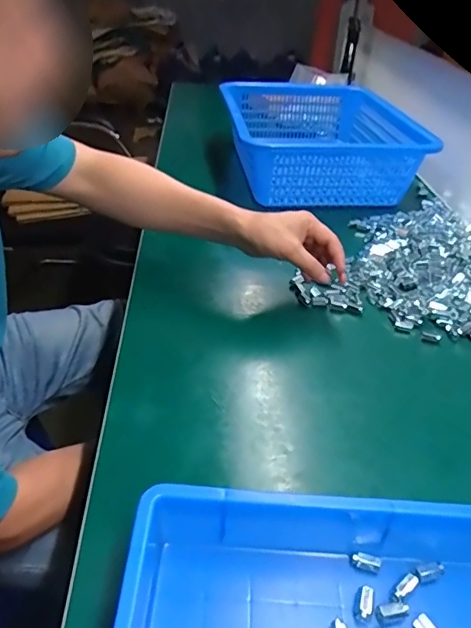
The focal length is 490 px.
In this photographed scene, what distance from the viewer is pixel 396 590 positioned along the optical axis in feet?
1.179

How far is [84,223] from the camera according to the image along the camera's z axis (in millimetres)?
1596

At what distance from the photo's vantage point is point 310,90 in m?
1.179

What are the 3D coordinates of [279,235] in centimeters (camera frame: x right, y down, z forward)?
(5.4, -9.6, 60.1)

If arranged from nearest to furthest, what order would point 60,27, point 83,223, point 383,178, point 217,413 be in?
1. point 60,27
2. point 217,413
3. point 383,178
4. point 83,223

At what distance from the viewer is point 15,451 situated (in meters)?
0.687

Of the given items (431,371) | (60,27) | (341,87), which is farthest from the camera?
(341,87)

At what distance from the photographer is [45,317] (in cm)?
89.2

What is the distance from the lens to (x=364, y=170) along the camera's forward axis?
0.869 metres

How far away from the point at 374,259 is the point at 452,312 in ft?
0.479

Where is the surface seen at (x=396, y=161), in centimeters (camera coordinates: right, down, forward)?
(28.4, -26.9, 85.8)

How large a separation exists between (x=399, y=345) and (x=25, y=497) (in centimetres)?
46.2

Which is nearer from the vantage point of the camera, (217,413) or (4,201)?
(217,413)

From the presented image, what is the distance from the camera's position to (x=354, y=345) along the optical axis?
0.615 m

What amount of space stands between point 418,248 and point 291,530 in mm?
503

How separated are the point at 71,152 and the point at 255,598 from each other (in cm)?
54.2

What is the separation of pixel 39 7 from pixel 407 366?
0.504 meters

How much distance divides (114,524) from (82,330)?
21.43 inches

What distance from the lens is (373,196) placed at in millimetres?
903

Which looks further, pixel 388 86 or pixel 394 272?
pixel 388 86

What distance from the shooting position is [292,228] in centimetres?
60.1

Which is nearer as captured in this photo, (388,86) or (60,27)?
(60,27)

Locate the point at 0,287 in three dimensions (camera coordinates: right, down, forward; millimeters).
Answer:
(-329, -37, 682)
